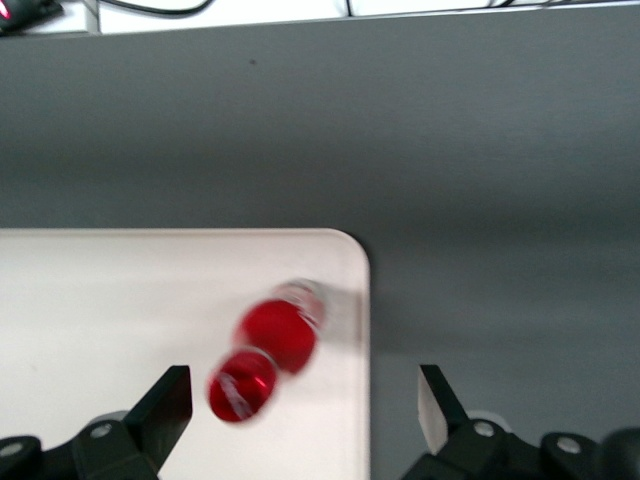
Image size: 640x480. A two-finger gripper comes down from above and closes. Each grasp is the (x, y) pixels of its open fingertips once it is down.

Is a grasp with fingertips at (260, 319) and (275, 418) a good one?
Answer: Yes

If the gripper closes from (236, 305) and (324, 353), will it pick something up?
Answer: No

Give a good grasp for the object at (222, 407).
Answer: [[212, 343], [295, 398]]

